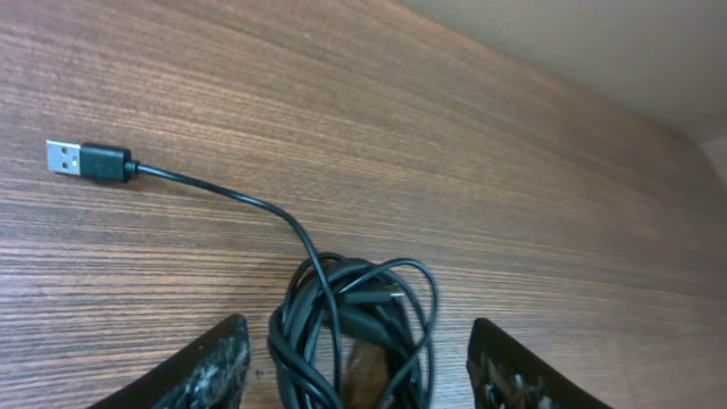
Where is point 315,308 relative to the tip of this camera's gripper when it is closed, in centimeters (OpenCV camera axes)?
(-1.9, 0.9, 5.7)

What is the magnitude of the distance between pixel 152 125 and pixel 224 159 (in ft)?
0.117

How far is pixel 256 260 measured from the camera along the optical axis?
176 millimetres

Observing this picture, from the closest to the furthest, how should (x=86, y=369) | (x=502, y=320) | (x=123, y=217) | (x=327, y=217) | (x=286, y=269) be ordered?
(x=86, y=369) < (x=123, y=217) < (x=286, y=269) < (x=327, y=217) < (x=502, y=320)

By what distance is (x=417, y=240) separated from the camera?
23.0 centimetres

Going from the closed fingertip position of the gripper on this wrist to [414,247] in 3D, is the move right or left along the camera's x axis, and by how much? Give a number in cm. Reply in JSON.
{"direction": "right", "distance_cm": 3.2}

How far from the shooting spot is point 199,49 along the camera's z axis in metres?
0.204

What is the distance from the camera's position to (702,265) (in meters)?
0.439

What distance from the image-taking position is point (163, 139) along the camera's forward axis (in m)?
0.175

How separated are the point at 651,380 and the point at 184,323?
1.169 ft

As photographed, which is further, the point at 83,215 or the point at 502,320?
the point at 502,320

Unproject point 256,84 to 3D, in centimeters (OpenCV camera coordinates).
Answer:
(-6.3, -7.0, 21.4)

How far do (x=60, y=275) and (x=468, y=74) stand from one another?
1.058 ft

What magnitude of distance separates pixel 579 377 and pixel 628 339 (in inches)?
3.33

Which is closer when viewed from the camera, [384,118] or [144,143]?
[144,143]

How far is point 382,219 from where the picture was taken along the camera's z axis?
0.730 feet

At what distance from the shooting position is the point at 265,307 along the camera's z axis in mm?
170

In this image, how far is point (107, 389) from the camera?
5.17 inches

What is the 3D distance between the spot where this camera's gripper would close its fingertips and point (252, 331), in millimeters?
86

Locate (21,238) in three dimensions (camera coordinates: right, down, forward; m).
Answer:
(-0.128, 0.012, 0.135)

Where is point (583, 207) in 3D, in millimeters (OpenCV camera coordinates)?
(208, 2, 347)

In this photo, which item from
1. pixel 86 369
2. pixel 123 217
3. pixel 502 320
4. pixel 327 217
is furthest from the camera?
pixel 502 320

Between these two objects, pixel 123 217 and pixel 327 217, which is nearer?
pixel 123 217

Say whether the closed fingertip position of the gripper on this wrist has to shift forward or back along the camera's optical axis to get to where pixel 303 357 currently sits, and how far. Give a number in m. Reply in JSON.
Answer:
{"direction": "forward", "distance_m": 0.047}

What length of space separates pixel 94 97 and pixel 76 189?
0.152ft

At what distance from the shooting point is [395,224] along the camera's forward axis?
0.227m

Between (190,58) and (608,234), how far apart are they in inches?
14.96
